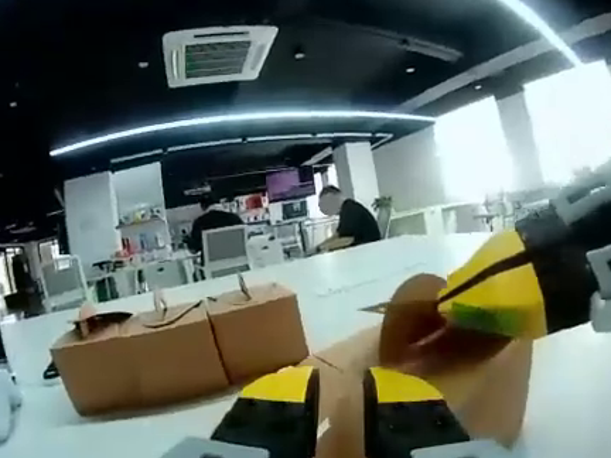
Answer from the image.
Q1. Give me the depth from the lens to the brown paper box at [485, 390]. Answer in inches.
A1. 4 in

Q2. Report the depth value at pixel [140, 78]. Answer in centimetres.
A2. 250 cm

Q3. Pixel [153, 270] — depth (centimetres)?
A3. 289 cm

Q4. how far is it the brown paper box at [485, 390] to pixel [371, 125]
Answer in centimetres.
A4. 560 cm

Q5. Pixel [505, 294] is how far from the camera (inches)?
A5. 4 in

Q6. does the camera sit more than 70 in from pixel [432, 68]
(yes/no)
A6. yes

